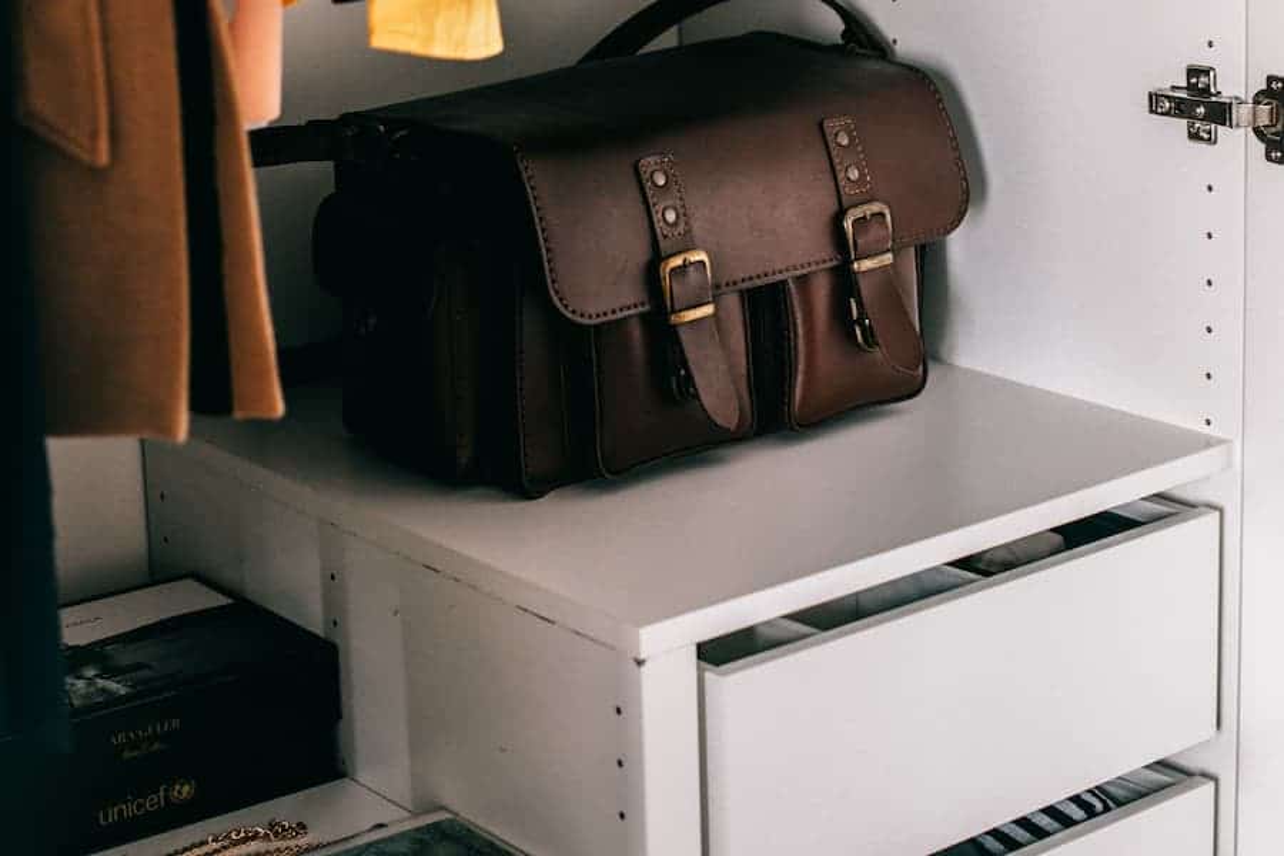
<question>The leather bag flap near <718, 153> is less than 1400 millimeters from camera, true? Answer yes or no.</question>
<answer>no</answer>
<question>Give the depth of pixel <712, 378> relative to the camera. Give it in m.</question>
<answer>Depth: 2.07 meters.</answer>
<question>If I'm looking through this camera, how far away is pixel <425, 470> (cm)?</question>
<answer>About 212 centimeters.</answer>
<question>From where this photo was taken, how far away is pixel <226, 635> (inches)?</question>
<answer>85 inches, roughly.</answer>
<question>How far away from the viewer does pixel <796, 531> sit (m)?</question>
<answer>I'd estimate 2.02 meters.</answer>
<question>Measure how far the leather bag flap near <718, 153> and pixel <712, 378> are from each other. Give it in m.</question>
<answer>0.14 meters</answer>
